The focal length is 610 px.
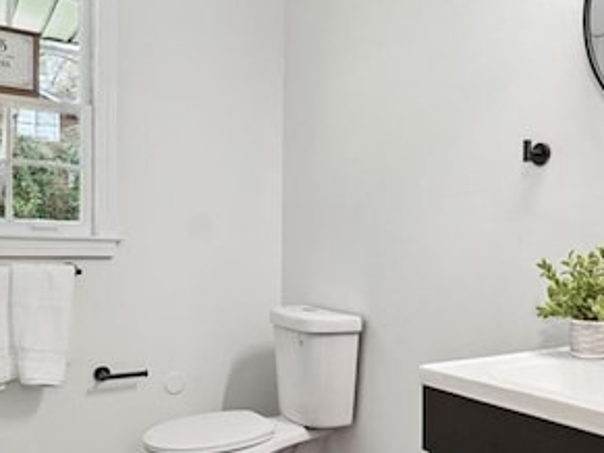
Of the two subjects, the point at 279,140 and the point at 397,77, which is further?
the point at 279,140

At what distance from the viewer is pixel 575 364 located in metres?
1.22

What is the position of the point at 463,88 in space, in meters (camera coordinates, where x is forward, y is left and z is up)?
(1.80, -0.49, 0.41)

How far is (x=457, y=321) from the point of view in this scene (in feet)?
5.84

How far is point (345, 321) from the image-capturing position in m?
2.17

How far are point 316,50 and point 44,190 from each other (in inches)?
46.8

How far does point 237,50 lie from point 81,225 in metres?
0.98

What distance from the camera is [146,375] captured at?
2545 mm

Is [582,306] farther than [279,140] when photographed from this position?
No

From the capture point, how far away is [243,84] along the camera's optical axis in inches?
109

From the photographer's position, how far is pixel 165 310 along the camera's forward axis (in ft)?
8.52

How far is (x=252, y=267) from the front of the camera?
277cm

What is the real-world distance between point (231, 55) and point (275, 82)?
219mm

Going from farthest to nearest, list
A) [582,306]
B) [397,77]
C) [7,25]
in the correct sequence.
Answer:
[7,25], [397,77], [582,306]

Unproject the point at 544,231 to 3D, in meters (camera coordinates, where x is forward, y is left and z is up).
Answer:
(1.52, -0.63, -0.01)

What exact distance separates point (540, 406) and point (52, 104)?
2166 millimetres

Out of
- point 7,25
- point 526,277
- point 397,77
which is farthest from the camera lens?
point 7,25

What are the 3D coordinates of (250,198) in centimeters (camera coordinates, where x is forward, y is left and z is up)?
(277, 21, 12)

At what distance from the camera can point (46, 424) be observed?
2.40 meters

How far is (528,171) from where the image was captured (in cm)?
158

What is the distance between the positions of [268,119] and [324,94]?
395mm

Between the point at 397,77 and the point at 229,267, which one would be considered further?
the point at 229,267

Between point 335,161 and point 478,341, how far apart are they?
3.27 ft
